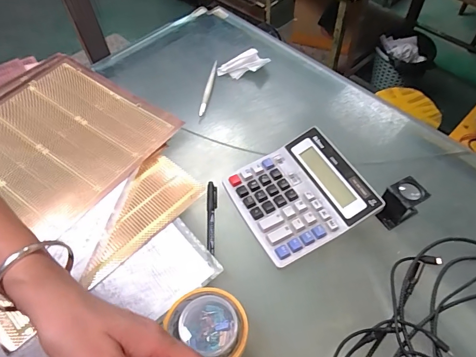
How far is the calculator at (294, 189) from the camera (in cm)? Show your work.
Edge pixels: (248, 227), (351, 165)
True size ≈ 16.3 cm
Size in pixels = √((351 - 248)² + (227 - 165)²) = 120 px
Focal length ≈ 360 px
Distance = focal length × true size / size in pixels = 360 × 16.3 / 120 = 48.9 cm
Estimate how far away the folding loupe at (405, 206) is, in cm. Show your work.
Edge pixels: (379, 220), (420, 184)
True size ≈ 7.3 cm
Size in pixels = √((420 - 379)² + (220 - 184)²) = 55 px
Distance = focal length × true size / size in pixels = 360 × 7.3 / 55 = 47.8 cm
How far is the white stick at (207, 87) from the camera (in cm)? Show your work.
Edge pixels: (216, 61), (200, 118)
True size ≈ 10.5 cm
Size in pixels = √((216 - 200)² + (118 - 61)²) = 59 px
Distance = focal length × true size / size in pixels = 360 × 10.5 / 59 = 64.1 cm
